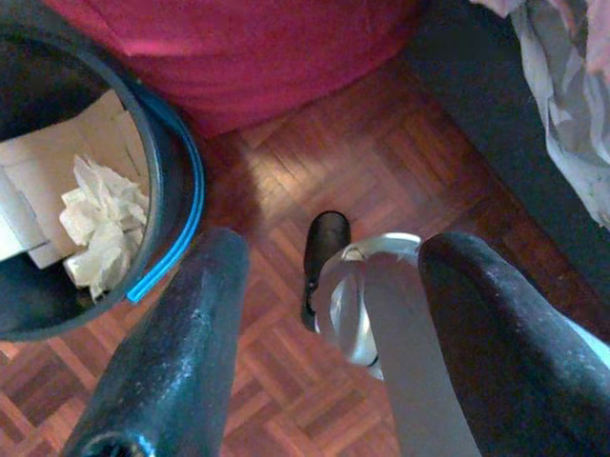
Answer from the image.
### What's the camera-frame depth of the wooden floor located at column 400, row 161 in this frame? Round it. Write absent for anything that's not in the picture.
0.62m

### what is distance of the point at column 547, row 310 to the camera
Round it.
0.07m

